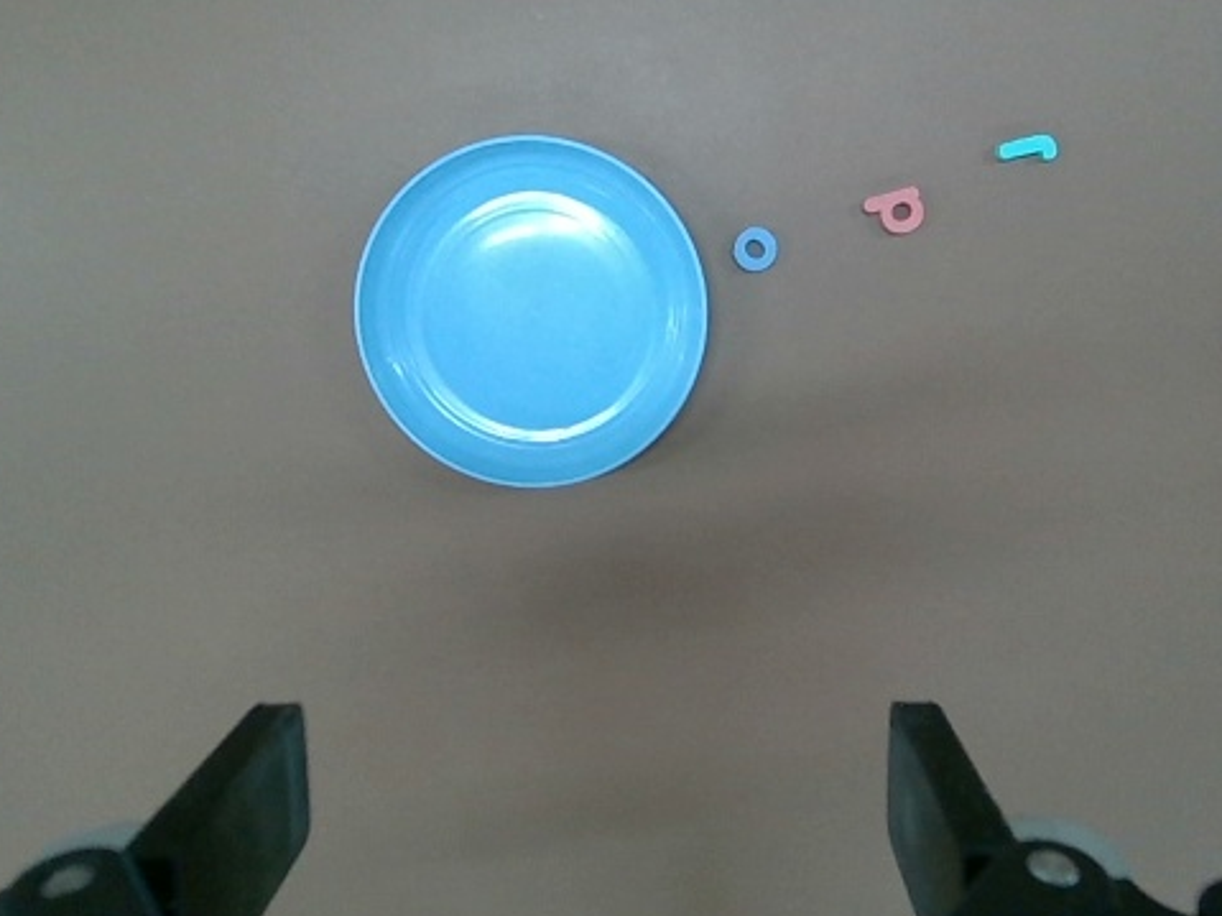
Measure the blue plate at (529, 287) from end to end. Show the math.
True size: about 19.8 cm
Endpoints: (530, 136), (530, 486)
Size in pixels = 486 - 136 = 350 px
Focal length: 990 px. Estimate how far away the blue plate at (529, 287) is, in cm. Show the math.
Distance = focal length * true size / size in pixels = 990 * 19.8 / 350 = 56.0 cm
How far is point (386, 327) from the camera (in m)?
0.564
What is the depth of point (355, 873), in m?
0.621
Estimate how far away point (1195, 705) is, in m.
0.610
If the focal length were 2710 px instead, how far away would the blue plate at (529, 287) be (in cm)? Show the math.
Distance = focal length * true size / size in pixels = 2710 * 19.8 / 350 = 153.3 cm
